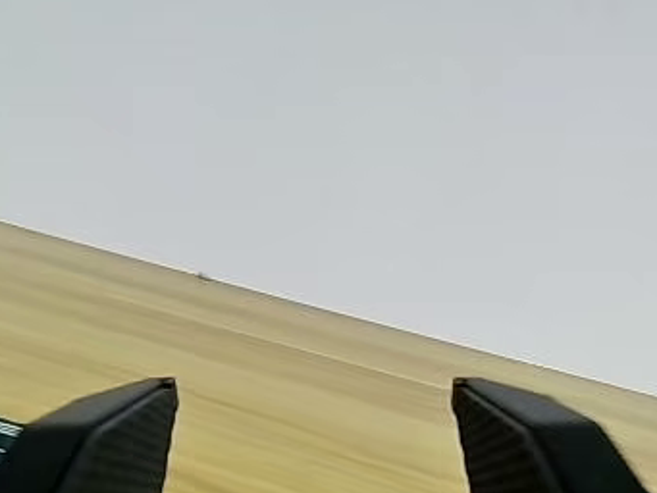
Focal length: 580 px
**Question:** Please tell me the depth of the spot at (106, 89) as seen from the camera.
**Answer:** 67.1cm

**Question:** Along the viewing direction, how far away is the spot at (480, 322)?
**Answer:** 60.5cm

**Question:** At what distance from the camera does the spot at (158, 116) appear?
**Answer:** 65.9cm

